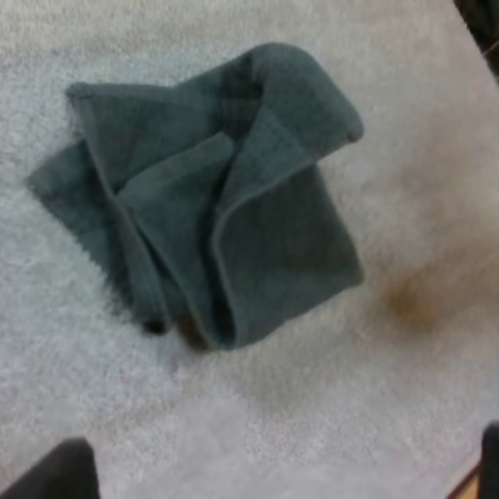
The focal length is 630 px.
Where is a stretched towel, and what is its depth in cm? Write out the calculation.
Pixel: (189, 189)
Opposite edges: (181, 84), (235, 347)
Size in pixels = √((235 − 181)² + (347 − 84)²) = 268 px
Actual size ≈ 13.3 cm
Depth = focal length × actual size ÷ size in pixels = 630 × 13.3 ÷ 268 = 31.3 cm
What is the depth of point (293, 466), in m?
0.29
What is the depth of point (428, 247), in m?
0.40
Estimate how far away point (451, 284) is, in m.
0.41
